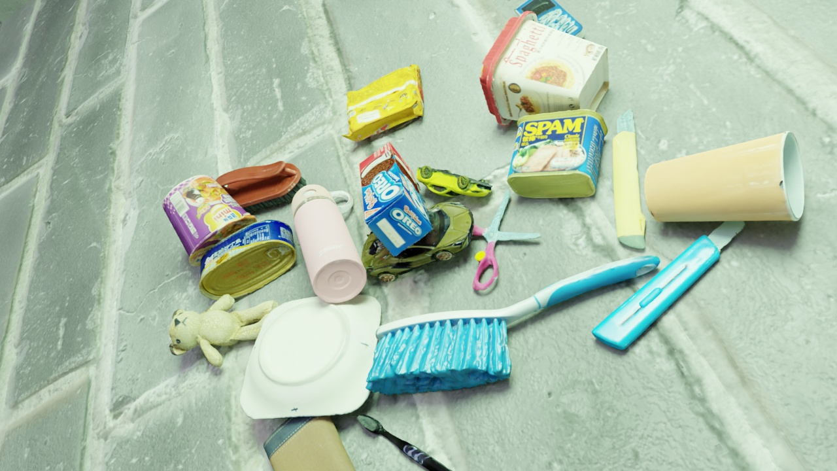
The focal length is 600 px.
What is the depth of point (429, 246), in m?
0.70
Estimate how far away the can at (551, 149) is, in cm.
68.7
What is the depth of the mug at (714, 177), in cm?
56.3
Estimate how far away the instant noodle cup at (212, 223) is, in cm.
87.6
